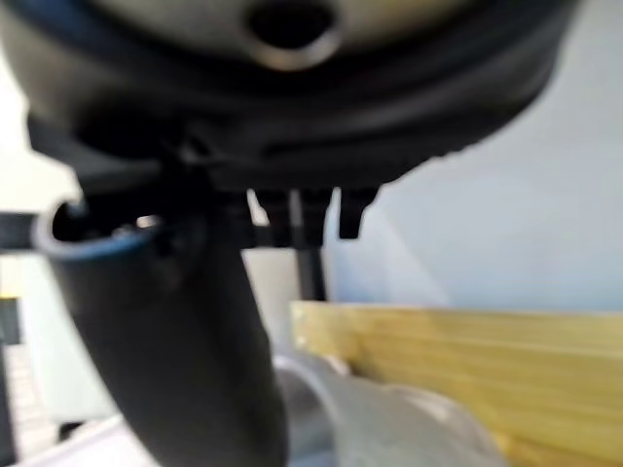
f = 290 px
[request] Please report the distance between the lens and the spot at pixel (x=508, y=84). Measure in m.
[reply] 0.047 m
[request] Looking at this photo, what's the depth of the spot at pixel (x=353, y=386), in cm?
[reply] 13.0 cm
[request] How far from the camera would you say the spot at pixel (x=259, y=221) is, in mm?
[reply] 338 mm
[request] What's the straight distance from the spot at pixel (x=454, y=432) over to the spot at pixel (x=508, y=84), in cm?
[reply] 16.7 cm
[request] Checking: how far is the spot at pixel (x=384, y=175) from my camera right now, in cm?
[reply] 6.5 cm
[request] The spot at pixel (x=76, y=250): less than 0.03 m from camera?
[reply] No
